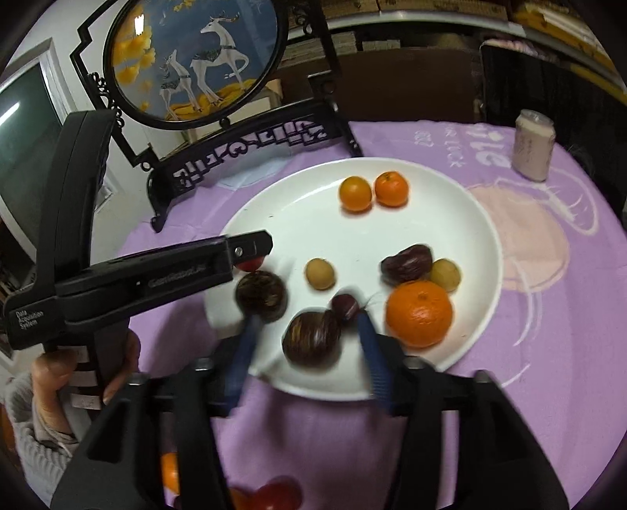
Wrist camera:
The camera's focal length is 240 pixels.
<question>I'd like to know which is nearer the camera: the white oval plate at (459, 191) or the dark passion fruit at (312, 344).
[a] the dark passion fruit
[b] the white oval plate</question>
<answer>a</answer>
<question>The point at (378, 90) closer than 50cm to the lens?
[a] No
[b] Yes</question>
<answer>a</answer>
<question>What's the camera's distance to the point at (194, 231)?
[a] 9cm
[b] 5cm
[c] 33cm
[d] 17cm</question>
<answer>c</answer>
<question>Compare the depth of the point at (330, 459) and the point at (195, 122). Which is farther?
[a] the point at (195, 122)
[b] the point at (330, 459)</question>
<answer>a</answer>
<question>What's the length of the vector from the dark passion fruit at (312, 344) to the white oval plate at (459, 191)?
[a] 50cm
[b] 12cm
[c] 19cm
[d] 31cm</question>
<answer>c</answer>
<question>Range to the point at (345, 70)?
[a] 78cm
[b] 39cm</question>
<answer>a</answer>
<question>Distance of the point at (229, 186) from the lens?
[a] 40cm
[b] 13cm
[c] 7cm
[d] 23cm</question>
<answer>a</answer>
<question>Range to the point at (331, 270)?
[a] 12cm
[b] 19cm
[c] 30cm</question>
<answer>b</answer>
